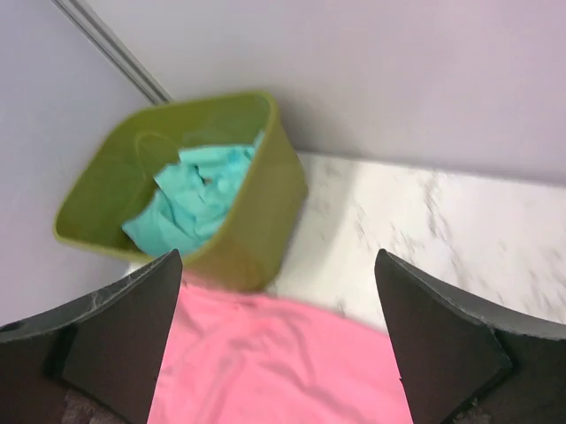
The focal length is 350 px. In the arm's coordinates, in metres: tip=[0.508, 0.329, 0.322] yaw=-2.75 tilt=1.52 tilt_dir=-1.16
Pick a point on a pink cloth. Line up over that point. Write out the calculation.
Pink cloth: at (258, 358)
Going straight down, the gripper lands at: (399, 385)
Offset right in the picture ≈ -0.174 m
Offset up in the picture ≈ 0.050 m
Picture right, in the arm's axes = (cos(yaw), sin(yaw)) = (cos(-2.75), sin(-2.75)) = (-0.924, -0.382)
Picture up, in the arm's axes = (-sin(yaw), cos(yaw)) = (0.382, -0.924)
Move = offset right × picture right + offset up × picture up = -0.174 × (-0.924, -0.382) + 0.050 × (0.382, -0.924) = (0.180, 0.020) m
Goal = tip + move = (0.508, 0.329) + (0.180, 0.020) = (0.688, 0.349) m
Distance to move = √(0.180² + 0.020²) = 0.181 m
Lined up before moving (within 0.02 m)? 0.181 ≥ 0.02, so no
